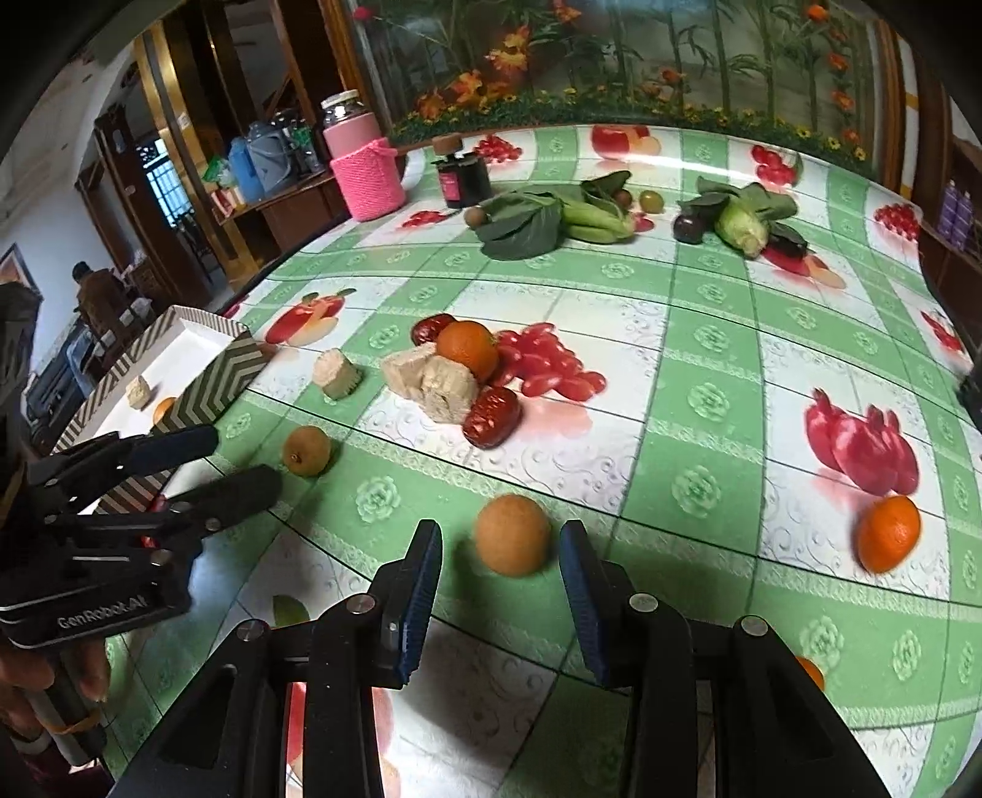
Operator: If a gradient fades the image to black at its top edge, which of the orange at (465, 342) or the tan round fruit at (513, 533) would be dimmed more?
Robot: The orange
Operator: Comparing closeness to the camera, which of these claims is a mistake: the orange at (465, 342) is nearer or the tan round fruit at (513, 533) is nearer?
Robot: The orange is nearer
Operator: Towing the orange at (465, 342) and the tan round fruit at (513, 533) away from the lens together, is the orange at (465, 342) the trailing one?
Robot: No
